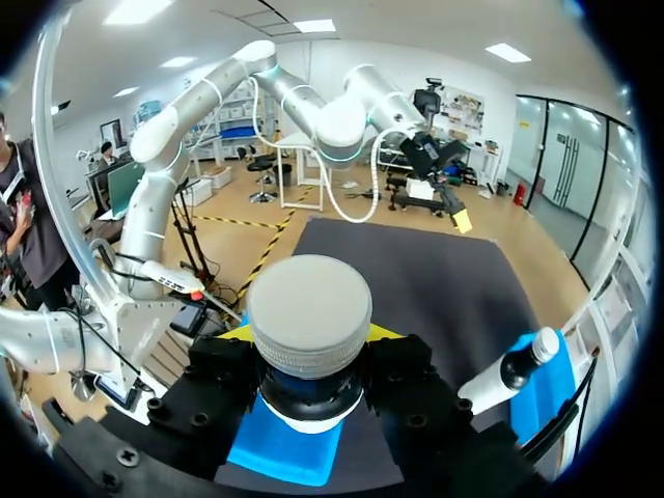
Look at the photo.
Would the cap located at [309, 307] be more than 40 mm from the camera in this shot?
Yes
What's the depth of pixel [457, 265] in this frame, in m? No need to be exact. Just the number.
0.52
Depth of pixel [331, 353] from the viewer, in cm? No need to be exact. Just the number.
6
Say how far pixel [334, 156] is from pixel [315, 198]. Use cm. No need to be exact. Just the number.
214
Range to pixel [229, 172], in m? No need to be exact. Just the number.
2.90
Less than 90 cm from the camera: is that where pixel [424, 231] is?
Yes
